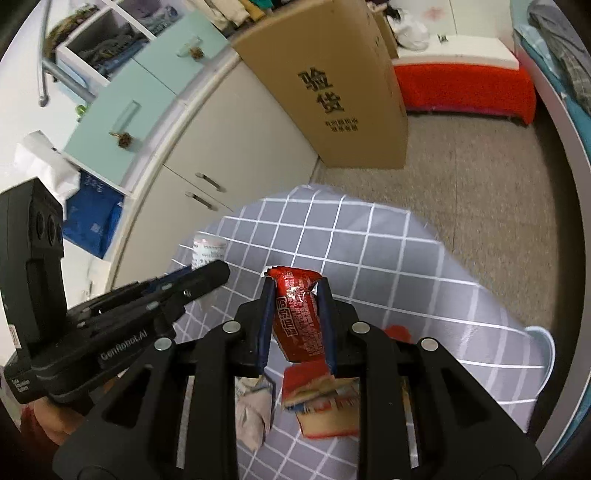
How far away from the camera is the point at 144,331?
0.072m

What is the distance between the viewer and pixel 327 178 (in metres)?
1.206

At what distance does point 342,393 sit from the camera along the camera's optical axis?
5.20 inches

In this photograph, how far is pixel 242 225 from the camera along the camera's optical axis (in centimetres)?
32.6

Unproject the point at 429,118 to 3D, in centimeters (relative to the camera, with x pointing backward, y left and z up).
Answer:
(-100.6, -74.1, 60.6)

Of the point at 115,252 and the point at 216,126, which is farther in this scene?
the point at 216,126

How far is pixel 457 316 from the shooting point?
0.476 feet

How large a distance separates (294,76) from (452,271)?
81.6 cm

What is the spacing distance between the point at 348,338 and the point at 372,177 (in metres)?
1.095

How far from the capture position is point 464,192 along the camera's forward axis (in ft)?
2.593

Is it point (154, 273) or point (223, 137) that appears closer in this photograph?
point (154, 273)

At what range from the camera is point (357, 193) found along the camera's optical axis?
3.517 ft

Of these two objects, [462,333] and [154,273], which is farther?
[154,273]

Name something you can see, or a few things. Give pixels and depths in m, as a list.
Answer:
- red snack wrapper (299, 318): 0.111 m

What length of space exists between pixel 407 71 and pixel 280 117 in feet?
2.144

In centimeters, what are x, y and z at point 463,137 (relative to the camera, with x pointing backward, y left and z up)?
(-86.4, -85.2, 45.9)

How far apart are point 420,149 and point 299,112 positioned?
24.63 inches

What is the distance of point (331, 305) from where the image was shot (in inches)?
3.60
